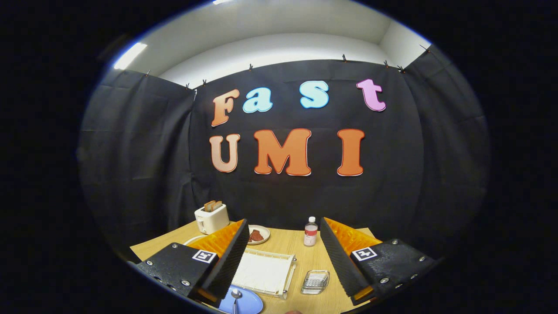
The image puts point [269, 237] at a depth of 0.650 m.
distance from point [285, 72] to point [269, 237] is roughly 1.198 m
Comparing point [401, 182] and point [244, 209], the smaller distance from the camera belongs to point [401, 182].
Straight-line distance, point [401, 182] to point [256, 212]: 0.944 m.
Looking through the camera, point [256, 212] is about 0.878 m away.
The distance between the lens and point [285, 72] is 0.822 m.
